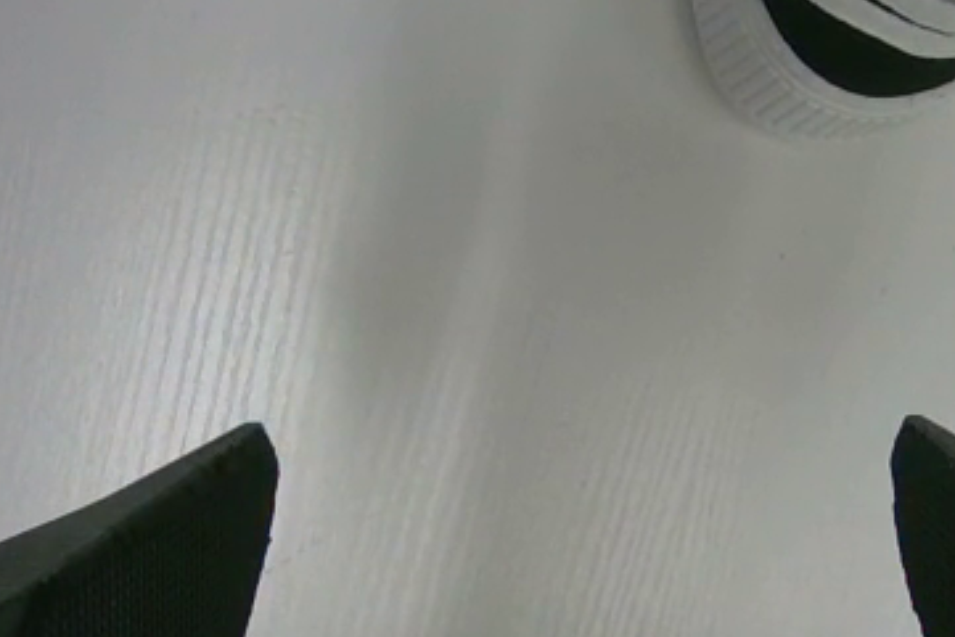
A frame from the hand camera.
1. Which direction, right or left, would you tug the white sole to get it farther from the middle of the image?
A: left B: right
B
2. If each half of the frame held a separate inventory, which half's inventory, right or left, would be missing the white sole?
A: left B: right
A
